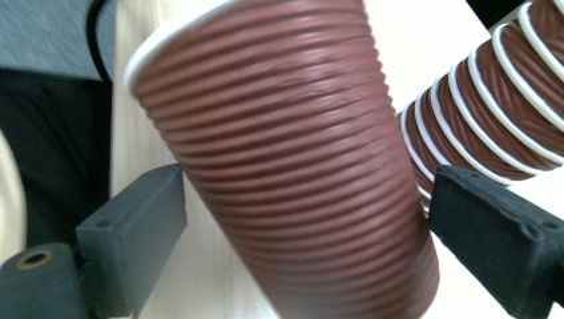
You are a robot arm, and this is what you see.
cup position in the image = column 286, row 166
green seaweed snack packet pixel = can't see any green seaweed snack packet
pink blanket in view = no
